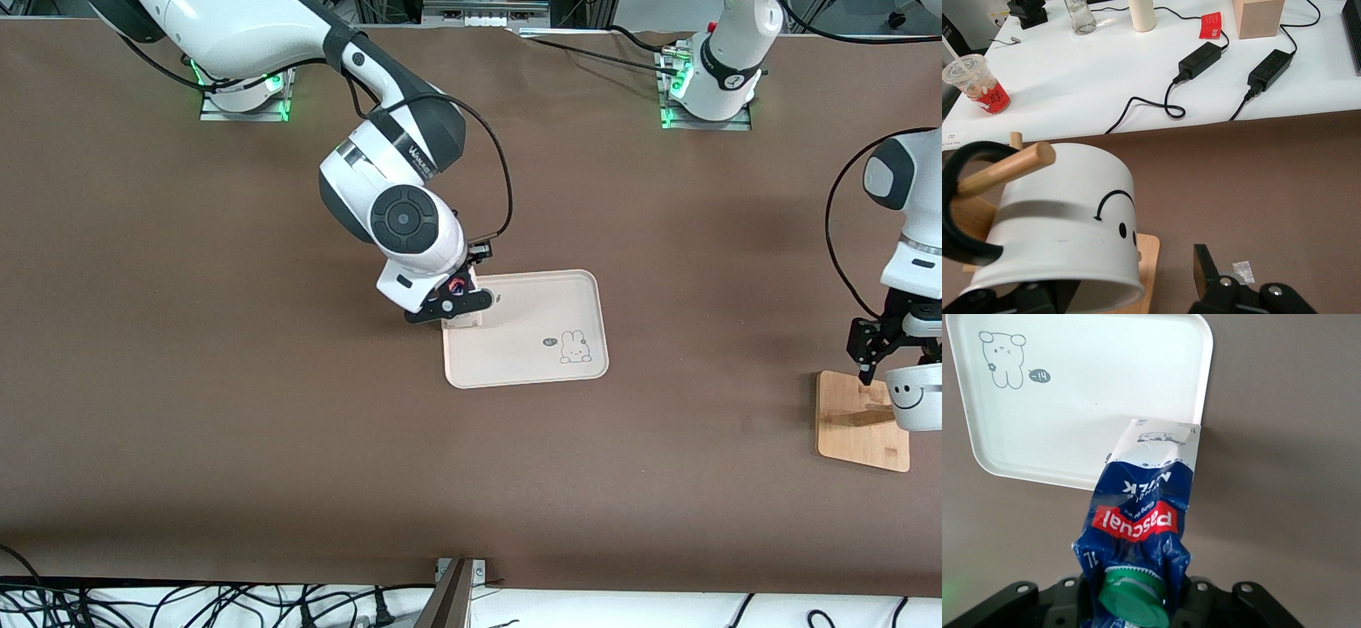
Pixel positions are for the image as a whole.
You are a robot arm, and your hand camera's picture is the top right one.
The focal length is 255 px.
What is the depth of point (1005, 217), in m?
0.13
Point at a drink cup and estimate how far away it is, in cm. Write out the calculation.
Pixel: (977, 81)
Opposite edges: (968, 98), (989, 69)
Span in pixels = √((989 − 968)² + (98 − 69)²) = 36 px
Real span ≈ 8.0 cm
Distance from the camera = focal length × real span / span in pixels = 255 × 8.0 / 36 = 56.7 cm
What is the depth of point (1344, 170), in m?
0.42
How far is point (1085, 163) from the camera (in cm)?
15.1
